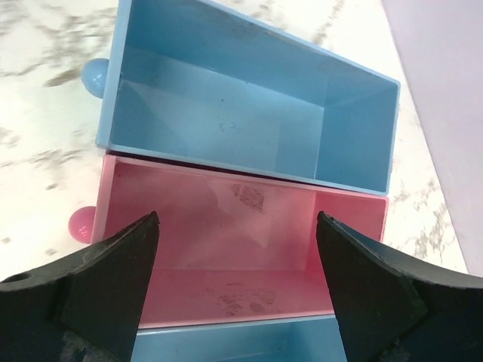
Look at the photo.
The pink bin at (237,258) has a depth from the camera of 9 inches.
The light blue bin at (210,87) has a depth from the camera of 8 inches.
To reach the light blue bin at (210,87), the hand has to go left.
